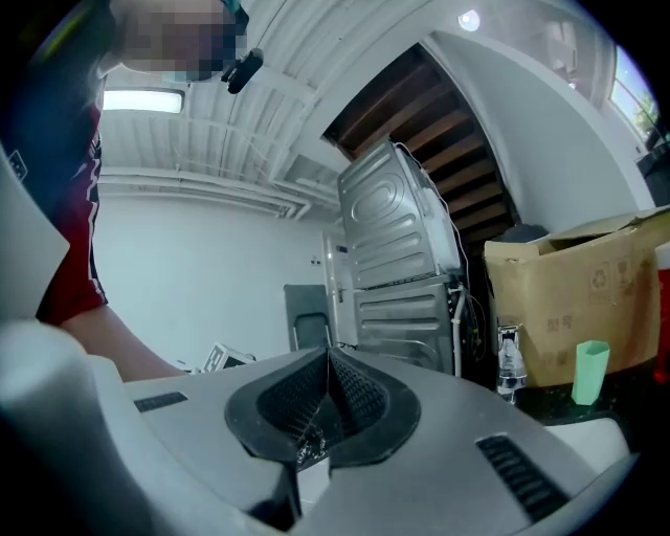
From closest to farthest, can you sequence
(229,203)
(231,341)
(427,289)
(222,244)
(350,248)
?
(427,289) < (350,248) < (231,341) < (222,244) < (229,203)

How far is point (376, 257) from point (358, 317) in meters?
0.360

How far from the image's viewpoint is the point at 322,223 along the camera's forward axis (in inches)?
110.09

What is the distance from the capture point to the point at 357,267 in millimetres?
898

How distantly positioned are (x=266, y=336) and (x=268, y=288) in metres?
0.609

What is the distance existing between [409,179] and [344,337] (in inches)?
89.85

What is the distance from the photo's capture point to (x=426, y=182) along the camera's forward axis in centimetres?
82.0

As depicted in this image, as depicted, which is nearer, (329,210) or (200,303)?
(200,303)

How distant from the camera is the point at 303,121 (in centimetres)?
109.7

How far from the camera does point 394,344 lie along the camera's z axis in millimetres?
685

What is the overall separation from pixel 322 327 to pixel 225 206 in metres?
2.159

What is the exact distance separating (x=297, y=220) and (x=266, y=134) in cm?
135.4

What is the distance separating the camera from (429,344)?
1.813 ft

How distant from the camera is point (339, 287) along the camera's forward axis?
2.544 meters

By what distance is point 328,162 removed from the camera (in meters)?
1.606

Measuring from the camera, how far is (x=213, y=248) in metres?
1.678

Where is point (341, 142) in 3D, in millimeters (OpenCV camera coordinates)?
(82, -1304, 1400)

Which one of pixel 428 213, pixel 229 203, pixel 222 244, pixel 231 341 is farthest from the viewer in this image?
pixel 229 203

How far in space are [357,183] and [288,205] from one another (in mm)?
1495

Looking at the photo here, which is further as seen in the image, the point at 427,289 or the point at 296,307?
the point at 296,307

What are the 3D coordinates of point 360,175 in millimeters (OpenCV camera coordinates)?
(166, -574, 894)

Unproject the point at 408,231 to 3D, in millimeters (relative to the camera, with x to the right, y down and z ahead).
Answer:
(337, -161, 664)

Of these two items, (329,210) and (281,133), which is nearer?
(281,133)
